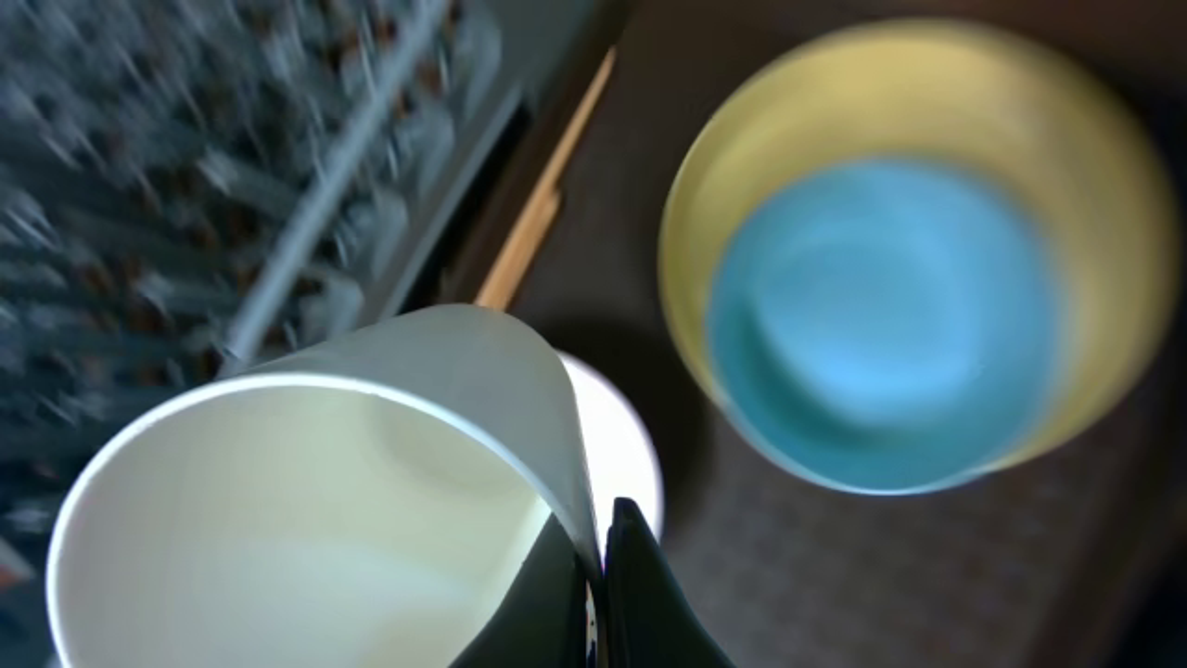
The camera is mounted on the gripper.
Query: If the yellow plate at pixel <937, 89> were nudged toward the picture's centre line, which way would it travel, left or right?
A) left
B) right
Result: A
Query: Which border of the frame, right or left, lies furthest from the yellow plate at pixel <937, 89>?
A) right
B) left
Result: B
